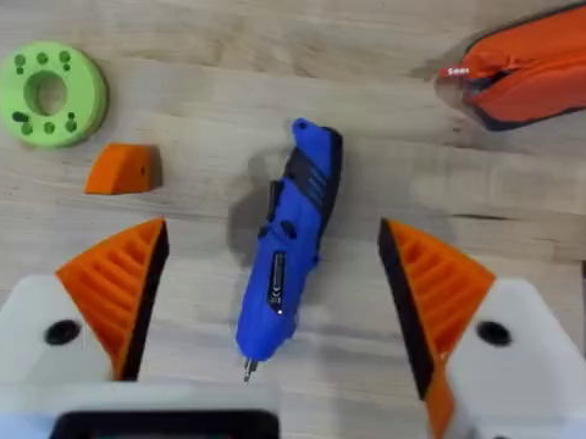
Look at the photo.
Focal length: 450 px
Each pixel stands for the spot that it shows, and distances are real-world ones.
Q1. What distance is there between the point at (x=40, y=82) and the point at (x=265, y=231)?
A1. about 233 millimeters

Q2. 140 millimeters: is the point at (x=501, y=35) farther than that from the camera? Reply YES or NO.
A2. YES

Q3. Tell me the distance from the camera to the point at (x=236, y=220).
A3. about 395 millimeters

